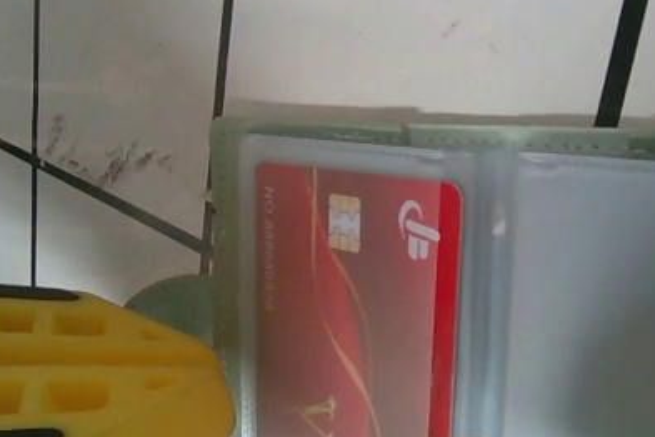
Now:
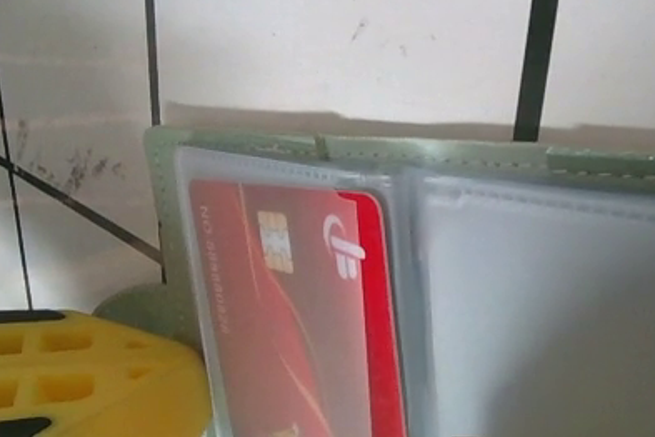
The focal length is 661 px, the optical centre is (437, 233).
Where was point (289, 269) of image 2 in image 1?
[354, 249]
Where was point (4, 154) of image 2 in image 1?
[30, 149]
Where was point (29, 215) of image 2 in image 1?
[52, 210]
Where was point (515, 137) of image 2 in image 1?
[597, 124]
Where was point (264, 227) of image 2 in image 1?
[334, 209]
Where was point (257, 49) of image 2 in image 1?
[341, 46]
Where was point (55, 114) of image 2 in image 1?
[100, 109]
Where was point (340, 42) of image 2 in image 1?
[430, 41]
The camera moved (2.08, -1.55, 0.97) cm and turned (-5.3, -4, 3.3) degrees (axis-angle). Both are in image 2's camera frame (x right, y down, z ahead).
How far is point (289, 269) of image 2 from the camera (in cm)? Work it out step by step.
Match in image 1: (354, 249)
Lens distortion: small
Corrected for the turn = (354, 249) rotated by (5.3, 4, -3.3) degrees = (400, 191)
Shift in x = 400 - 289 = 111 px
Pixels from centre = 400 - 437 = -37 px
Depth = (focal length * move right - pixels from centre * move ahead) / shift = (661 * 2.08 - (-37) * 0.97) / 111 = (1374.88 - (-35.89)) / 111 = 1410.77 / 111 = 12.7 cm
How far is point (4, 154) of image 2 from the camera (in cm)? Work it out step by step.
Match in image 1: (30, 149)
Lens distortion: small
Corrected for the turn = (30, 149) rotated by (5.3, 4, -3.3) degrees = (80, 112)
Shift in x = 80 - 4 = 76 px
Pixels from centre = 80 - 437 = -357 px
Depth = (focal length * move right - pixels from centre * move ahead) / shift = (661 * 2.08 - (-357) * 0.97) / 76 = (1374.88 - (-346.29)) / 76 = 1721.17 / 76 = 22.6 cm
